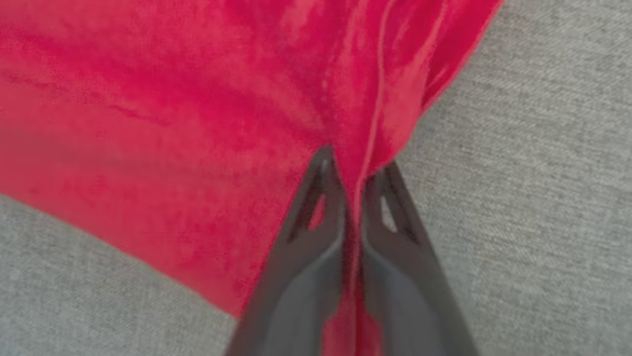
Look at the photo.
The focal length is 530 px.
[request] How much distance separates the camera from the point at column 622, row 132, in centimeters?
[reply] 13.2 centimetres
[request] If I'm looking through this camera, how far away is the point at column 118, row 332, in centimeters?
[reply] 17.1 centimetres
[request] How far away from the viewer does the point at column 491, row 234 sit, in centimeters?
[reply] 14.2 centimetres
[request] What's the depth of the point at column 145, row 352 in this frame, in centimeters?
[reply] 17.0 centimetres
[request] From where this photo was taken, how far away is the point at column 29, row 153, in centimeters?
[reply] 16.4 centimetres
